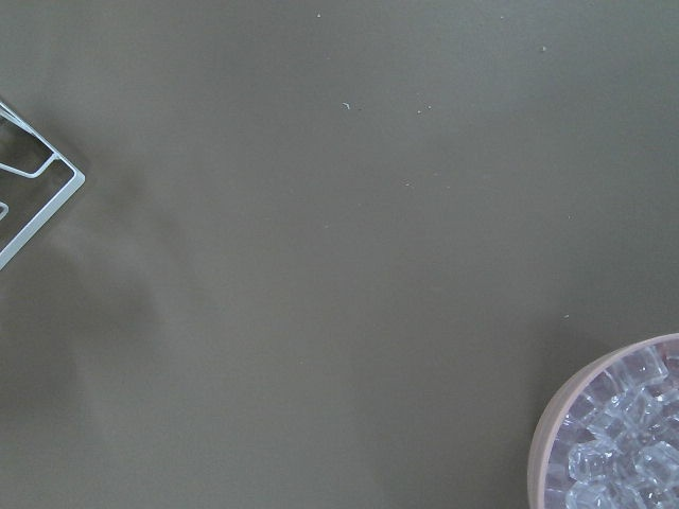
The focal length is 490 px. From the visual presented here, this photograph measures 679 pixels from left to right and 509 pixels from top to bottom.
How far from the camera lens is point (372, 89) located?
1.351 ft

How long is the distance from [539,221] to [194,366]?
294 mm

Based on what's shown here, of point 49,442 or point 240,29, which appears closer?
point 49,442

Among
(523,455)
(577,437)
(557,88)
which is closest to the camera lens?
(577,437)

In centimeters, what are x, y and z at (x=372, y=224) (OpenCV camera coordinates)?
(2.6, -2.7, 39.5)

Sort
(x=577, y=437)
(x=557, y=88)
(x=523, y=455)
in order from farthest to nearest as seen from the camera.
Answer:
(x=557, y=88), (x=523, y=455), (x=577, y=437)

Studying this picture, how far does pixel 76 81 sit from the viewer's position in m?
0.412

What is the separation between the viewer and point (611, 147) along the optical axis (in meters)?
0.405

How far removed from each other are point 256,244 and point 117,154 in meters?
0.137

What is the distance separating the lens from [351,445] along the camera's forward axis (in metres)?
0.371

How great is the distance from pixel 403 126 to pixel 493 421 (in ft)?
0.798

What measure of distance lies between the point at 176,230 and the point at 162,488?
195mm

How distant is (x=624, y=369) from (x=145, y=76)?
0.418 meters

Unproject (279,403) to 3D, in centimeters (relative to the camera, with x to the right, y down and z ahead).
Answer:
(-4.6, 11.1, 37.5)

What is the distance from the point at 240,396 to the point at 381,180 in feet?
0.663

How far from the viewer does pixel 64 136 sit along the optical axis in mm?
405

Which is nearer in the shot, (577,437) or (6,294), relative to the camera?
(577,437)

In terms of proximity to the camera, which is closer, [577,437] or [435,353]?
[577,437]

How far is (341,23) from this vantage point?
1.379 feet

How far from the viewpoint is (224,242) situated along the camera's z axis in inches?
15.47

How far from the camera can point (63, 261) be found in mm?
390

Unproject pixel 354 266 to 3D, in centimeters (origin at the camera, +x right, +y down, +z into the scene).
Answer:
(1.2, 0.7, 39.0)

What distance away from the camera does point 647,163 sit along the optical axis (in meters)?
0.403
